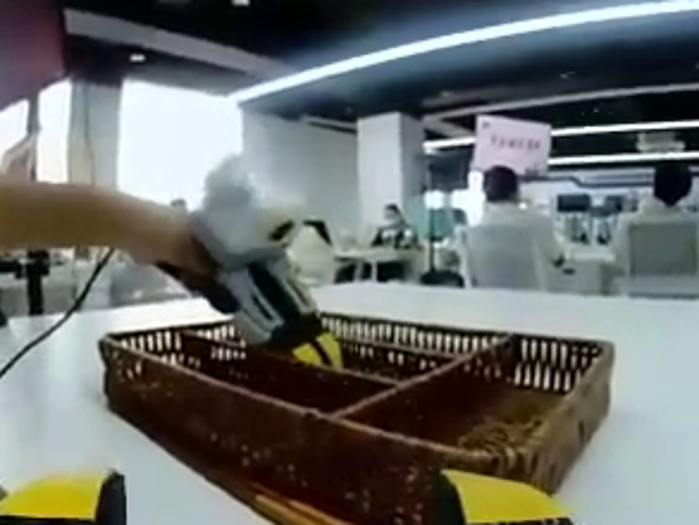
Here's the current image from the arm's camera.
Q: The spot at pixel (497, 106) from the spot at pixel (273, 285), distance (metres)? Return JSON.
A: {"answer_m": 5.18}
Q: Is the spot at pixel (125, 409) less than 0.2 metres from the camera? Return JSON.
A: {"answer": false}
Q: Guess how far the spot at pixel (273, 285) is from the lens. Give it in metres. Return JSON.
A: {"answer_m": 0.42}
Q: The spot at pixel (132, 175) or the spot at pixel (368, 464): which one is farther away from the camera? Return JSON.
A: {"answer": "spot at pixel (132, 175)"}
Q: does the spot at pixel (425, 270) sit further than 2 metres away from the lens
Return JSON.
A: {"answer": true}
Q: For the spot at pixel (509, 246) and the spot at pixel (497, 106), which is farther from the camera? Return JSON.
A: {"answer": "spot at pixel (497, 106)"}
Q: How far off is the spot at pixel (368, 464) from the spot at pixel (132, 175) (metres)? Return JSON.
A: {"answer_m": 4.82}
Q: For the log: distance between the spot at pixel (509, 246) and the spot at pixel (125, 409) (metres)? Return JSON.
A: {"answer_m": 2.12}
